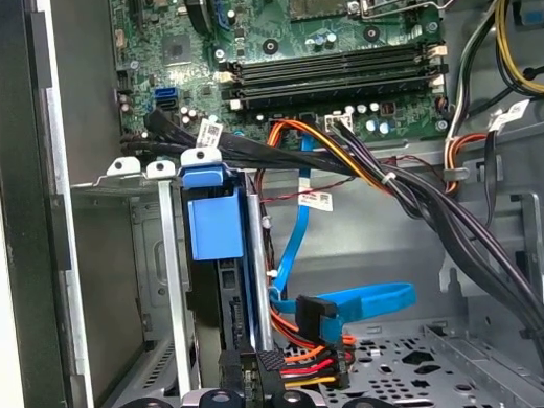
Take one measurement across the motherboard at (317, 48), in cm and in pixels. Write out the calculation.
Physical size ≈ 24.1 cm
Edges: (114, 48), (445, 48)
Size in pixels = 445 − 114 = 331 px
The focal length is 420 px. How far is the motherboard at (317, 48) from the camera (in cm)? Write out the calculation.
Distance from the camera = focal length × physical size ÷ size in pixels = 420 × 24.1 ÷ 331 = 30.6 cm
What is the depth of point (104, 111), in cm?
28.3
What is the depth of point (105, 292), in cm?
25.7
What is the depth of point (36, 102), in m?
0.169
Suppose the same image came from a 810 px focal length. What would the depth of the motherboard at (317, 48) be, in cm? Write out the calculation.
Distance from the camera = focal length × physical size ÷ size in pixels = 810 × 24.1 ÷ 331 = 59.0 cm
